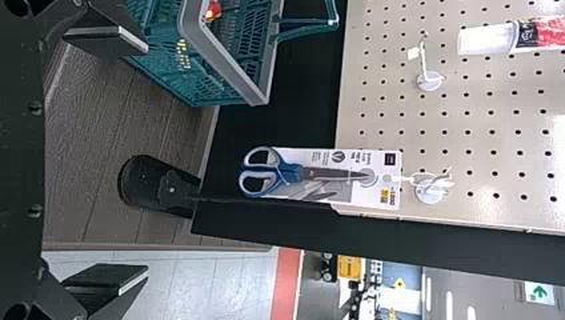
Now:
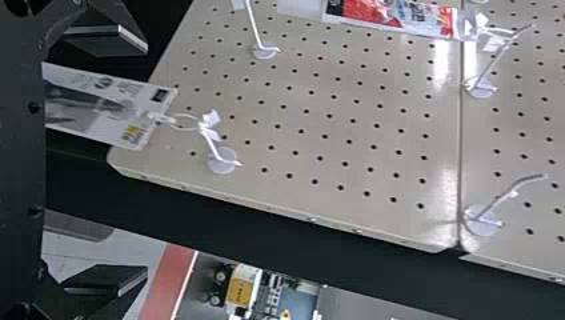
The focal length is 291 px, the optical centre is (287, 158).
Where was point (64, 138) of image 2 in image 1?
hidden
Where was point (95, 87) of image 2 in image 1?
[333, 161]
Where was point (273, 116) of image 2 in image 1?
[461, 143]
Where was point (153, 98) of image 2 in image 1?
[385, 162]
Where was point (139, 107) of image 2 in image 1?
[378, 173]
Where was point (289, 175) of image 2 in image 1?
[496, 195]
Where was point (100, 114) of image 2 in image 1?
[352, 184]
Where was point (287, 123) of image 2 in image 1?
[477, 147]
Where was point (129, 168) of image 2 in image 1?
[351, 210]
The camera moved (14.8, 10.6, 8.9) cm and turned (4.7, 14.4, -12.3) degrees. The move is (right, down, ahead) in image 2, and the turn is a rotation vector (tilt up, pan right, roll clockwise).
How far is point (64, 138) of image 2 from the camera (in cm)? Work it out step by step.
In image 1: hidden, so can't triangulate
Estimated depth ≈ 37.6 cm
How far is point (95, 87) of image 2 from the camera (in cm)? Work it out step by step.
In image 1: (333, 161)
Lens distortion: small
With the camera's turn undone = (333, 161) rotated by (-4.7, -14.4, 12.3) degrees = (256, 187)
Disparity in x = 256 − 95 = 161 px
Pixels from centre = 256 − 287 = -31 px
Depth = (focal length × move right − pixels from centre × move ahead) ÷ disparity = (291 × 14.8 − (-31) × 8.9) ÷ 161 = (4306.8 − (-275.9)) ÷ 161 = 4582.7 ÷ 161 = 28.5 cm
